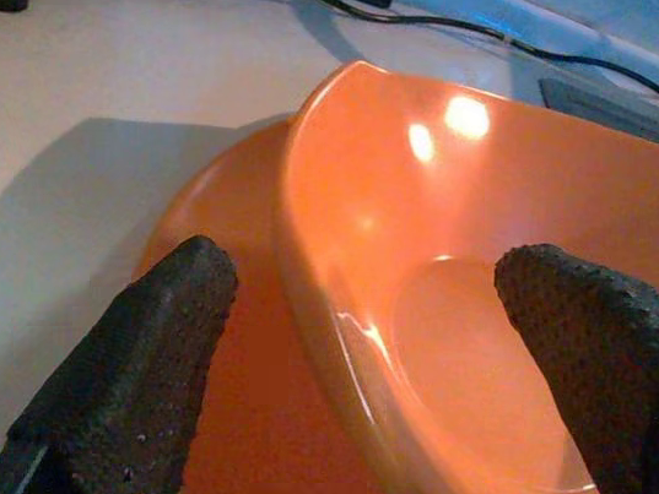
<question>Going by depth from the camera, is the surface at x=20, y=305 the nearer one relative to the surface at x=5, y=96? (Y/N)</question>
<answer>Y</answer>
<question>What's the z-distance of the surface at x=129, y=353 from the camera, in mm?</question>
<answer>65 mm</answer>
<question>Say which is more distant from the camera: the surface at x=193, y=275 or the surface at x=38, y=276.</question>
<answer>The surface at x=38, y=276</answer>
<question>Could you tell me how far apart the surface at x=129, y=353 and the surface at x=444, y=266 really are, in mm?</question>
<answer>149 mm</answer>
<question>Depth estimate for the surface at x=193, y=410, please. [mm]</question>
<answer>81 mm</answer>
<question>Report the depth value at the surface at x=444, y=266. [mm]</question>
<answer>196 mm</answer>
